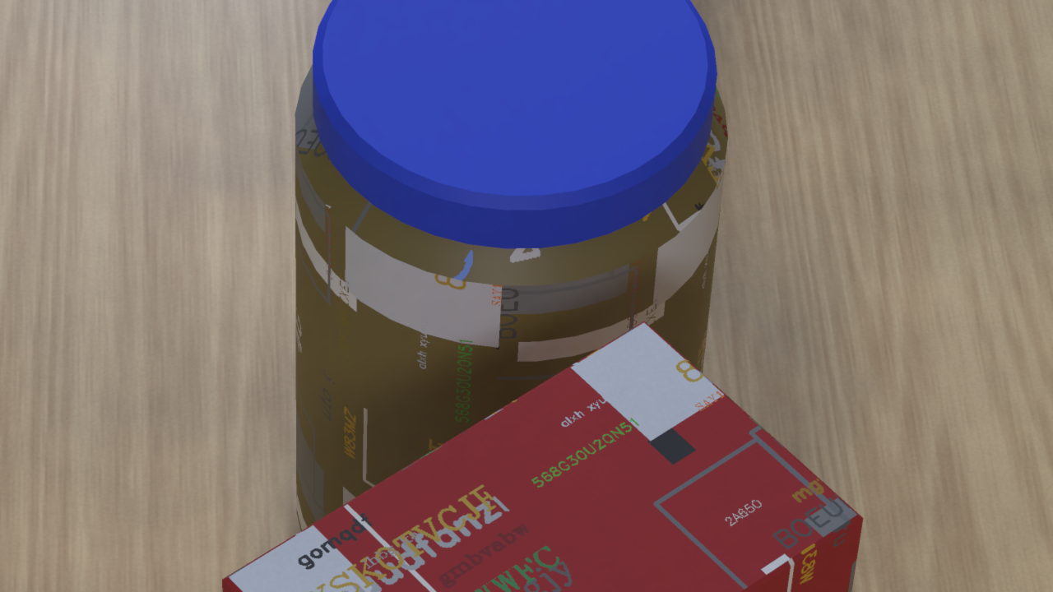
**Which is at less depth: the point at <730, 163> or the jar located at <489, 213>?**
The jar located at <489, 213>.

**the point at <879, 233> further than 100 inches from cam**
No.

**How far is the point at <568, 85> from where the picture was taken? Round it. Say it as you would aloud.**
Thirty-three inches.

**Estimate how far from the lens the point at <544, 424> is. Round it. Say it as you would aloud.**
Twenty-nine inches.

